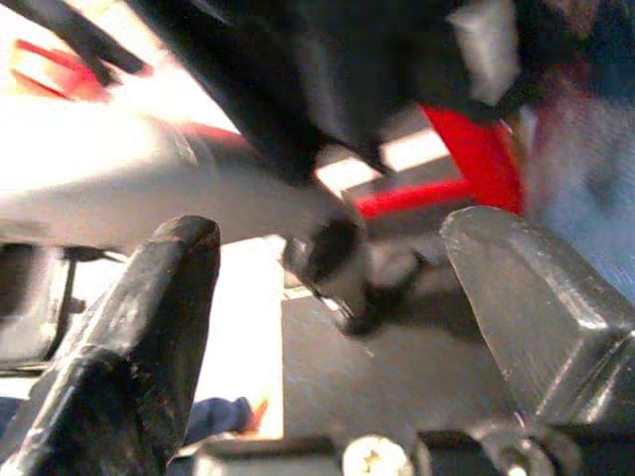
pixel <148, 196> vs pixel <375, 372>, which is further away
pixel <375, 372>
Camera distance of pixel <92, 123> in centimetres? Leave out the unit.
21.7
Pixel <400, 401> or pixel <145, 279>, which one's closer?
pixel <145, 279>
